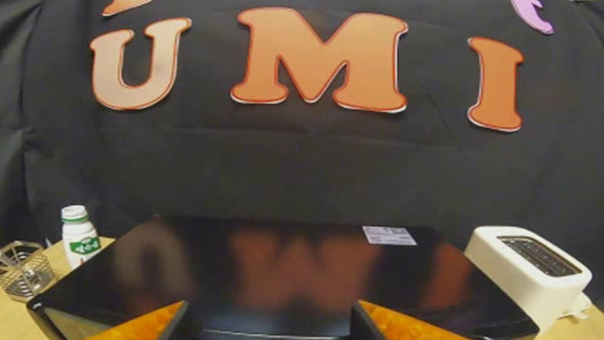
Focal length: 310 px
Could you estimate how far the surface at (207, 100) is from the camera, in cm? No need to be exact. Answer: 55 cm
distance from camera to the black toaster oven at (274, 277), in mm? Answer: 219 mm
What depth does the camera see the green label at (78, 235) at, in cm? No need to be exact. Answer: 33 cm
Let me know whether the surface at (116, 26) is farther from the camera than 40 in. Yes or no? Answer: No
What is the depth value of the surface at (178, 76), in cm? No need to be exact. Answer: 53 cm
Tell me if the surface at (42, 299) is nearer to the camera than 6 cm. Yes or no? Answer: No
